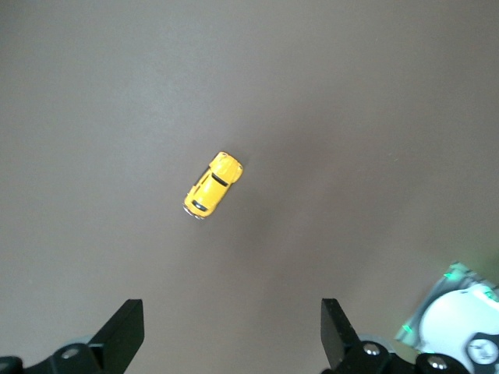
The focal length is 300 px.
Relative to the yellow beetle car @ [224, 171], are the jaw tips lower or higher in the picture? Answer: In the picture, the jaw tips appear lower than the yellow beetle car @ [224, 171].
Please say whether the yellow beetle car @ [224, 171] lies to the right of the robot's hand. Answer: no
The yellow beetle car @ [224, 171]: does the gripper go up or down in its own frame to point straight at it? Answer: In the gripper's frame, the vertical direction toward the yellow beetle car @ [224, 171] is up.
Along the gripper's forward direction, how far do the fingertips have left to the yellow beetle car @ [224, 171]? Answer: The yellow beetle car @ [224, 171] is 11.3 inches ahead.
